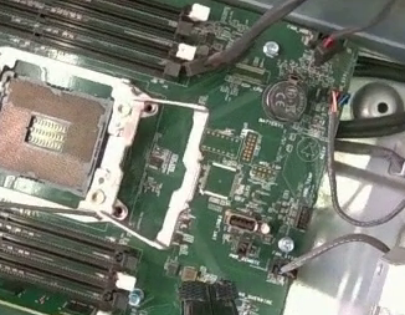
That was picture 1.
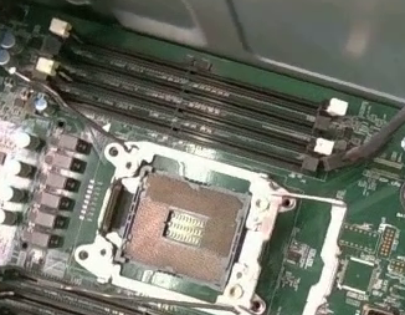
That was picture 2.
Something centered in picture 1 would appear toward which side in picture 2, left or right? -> right
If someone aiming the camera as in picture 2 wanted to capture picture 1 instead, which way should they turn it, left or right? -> right
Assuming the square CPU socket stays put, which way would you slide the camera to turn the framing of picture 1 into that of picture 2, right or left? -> left
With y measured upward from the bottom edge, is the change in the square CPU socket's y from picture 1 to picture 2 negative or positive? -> negative
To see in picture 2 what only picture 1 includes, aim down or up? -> down
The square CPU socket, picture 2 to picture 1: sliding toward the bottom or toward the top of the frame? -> toward the top
